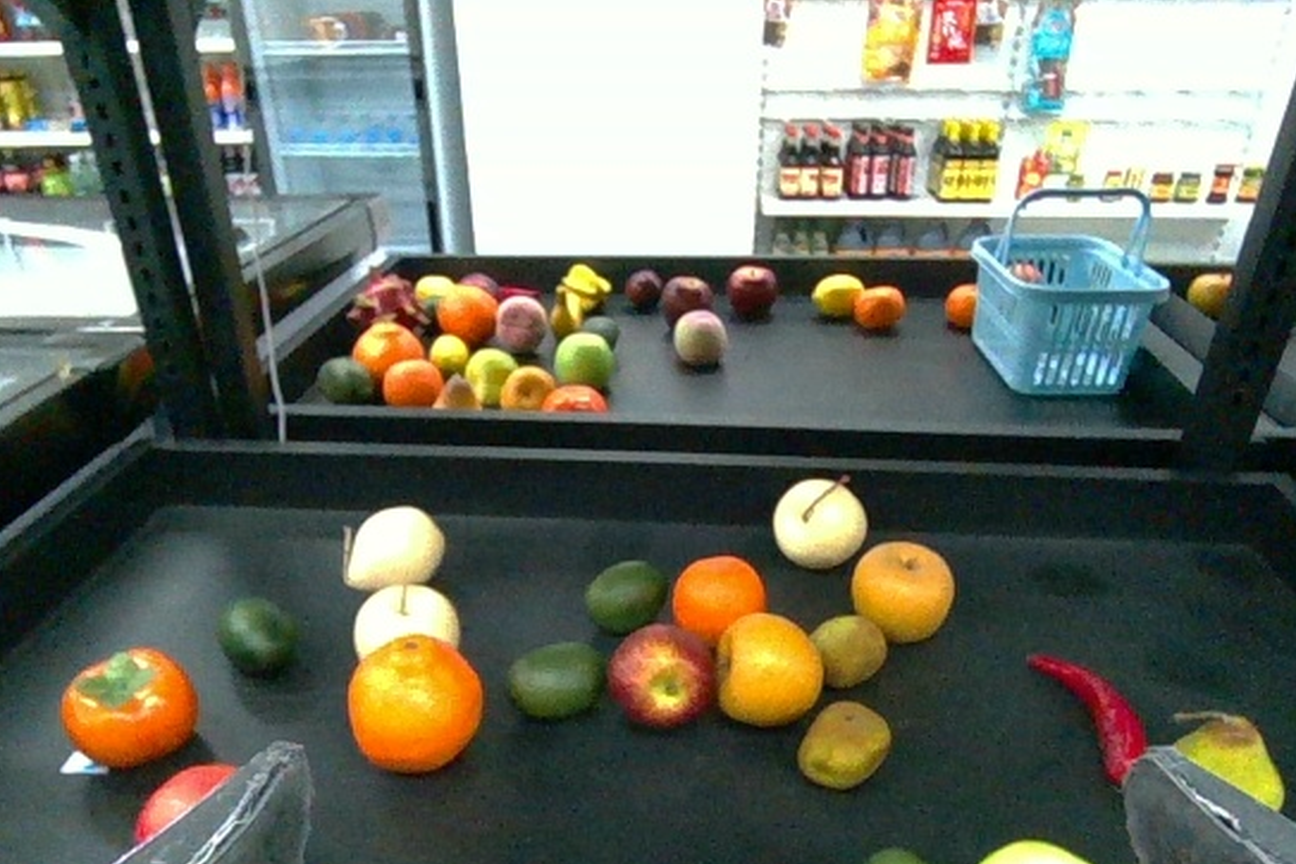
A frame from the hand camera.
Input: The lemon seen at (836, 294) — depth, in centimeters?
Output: Seen from the camera, the lemon seen at (836, 294) lies at a depth of 188.7 cm.
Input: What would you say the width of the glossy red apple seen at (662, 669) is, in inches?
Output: The estimated width of the glossy red apple seen at (662, 669) is 3.3 in.
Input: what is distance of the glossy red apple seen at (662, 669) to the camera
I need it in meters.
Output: The distance from the camera to the glossy red apple seen at (662, 669) is 0.731 m.
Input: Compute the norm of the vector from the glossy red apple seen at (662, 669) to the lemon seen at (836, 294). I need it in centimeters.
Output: Measured in 3D, the distance from the glossy red apple seen at (662, 669) to the lemon seen at (836, 294) is 136.6 cm.
